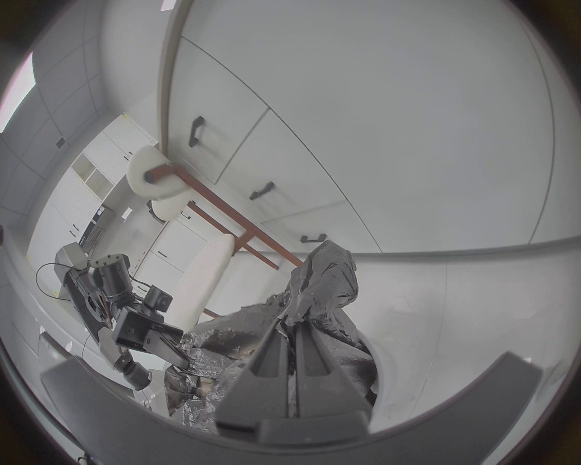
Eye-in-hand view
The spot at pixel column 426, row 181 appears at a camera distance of 0.186 m.
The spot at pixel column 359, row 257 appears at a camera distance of 0.583 m.
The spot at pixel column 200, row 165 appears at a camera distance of 0.419 m.
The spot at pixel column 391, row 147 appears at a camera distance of 0.177 m.
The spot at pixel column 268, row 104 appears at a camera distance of 0.196 m.
